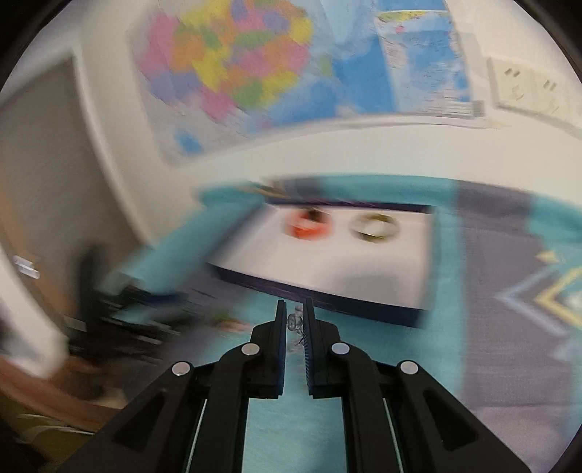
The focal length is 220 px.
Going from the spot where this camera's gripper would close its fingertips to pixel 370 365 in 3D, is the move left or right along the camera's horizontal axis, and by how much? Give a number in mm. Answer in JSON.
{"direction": "right", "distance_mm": 24}

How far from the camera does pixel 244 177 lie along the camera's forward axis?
1.787 ft

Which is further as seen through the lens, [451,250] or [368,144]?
[368,144]

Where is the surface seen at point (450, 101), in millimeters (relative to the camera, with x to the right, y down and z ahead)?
(245, -233, 222)

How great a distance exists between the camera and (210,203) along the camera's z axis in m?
0.632

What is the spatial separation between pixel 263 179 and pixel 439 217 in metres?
0.385

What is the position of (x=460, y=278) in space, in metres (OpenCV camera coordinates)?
(0.195, 0.031, 0.206)

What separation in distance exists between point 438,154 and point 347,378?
378 millimetres

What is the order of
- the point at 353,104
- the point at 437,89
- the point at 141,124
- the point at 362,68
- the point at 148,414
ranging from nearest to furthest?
the point at 148,414, the point at 437,89, the point at 362,68, the point at 353,104, the point at 141,124

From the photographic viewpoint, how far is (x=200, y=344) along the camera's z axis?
0.780 ft

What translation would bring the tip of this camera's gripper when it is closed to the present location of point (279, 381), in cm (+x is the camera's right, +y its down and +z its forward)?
(-0.6, 0.6, -6.4)

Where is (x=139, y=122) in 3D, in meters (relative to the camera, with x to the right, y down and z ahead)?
(-0.605, -0.508, 0.618)

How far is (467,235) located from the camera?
244 mm

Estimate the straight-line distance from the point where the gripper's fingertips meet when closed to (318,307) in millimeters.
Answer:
108

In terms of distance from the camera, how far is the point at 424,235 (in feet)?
0.903

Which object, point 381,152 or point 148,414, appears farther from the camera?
point 381,152

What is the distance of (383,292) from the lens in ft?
0.752

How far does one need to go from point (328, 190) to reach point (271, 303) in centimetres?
26.2

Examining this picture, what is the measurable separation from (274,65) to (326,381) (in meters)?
0.473

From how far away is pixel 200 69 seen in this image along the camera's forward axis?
37.6 centimetres

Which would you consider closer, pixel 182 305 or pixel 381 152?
pixel 182 305

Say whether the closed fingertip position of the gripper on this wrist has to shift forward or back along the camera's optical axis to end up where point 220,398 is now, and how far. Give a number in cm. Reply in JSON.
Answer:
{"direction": "back", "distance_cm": 7.9}

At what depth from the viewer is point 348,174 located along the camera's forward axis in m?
0.403

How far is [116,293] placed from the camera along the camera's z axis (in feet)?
0.740

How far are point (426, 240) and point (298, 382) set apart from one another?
240 mm

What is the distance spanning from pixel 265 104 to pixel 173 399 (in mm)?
484

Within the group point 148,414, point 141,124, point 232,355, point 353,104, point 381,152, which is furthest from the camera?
point 141,124
